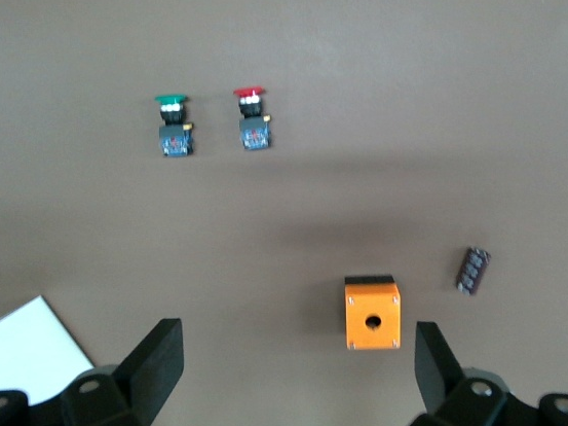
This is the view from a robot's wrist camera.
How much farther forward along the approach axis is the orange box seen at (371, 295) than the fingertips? 34.8 cm.
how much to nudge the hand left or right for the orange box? 6.9 cm right.
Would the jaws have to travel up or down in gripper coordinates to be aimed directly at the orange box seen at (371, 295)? Down.
